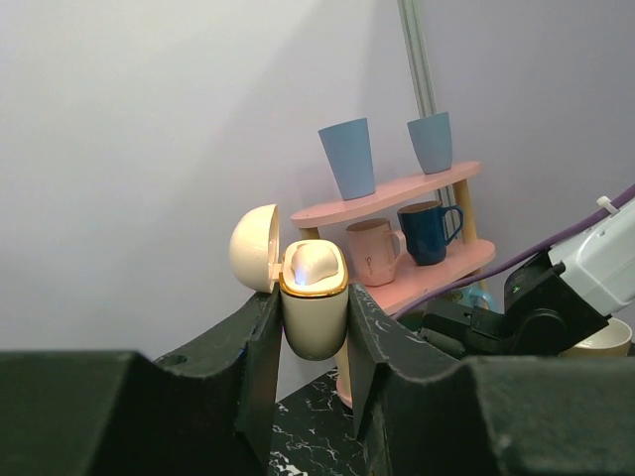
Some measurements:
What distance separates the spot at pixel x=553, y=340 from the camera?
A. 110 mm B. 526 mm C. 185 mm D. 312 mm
D
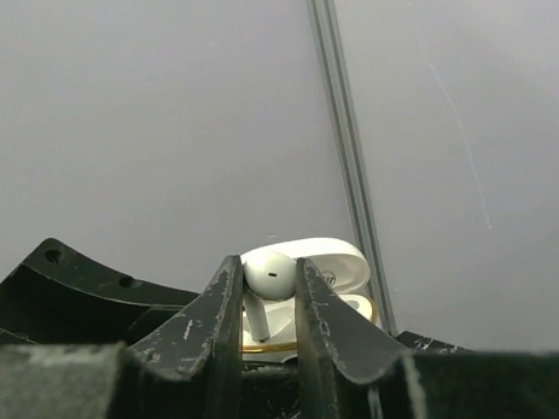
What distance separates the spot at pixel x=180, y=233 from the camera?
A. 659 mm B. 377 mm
A
